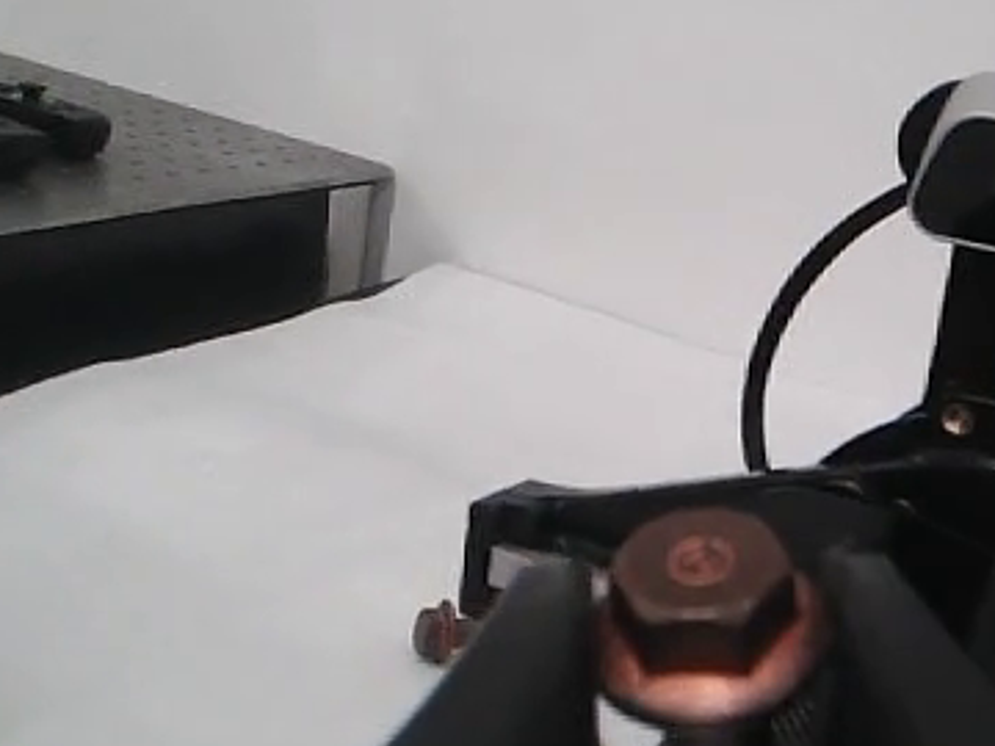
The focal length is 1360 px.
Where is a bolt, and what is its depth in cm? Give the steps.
Pixel: (703, 600)
Opposite edges: (612, 591), (794, 591)
Apparent span = 794 - 612 = 182 px
Actual span ≈ 1.5 cm
Depth = focal length × actual span / apparent span = 1360 × 1.5 / 182 = 11.2 cm
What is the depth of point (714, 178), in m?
0.800
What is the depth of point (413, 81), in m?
0.868
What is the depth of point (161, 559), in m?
0.470
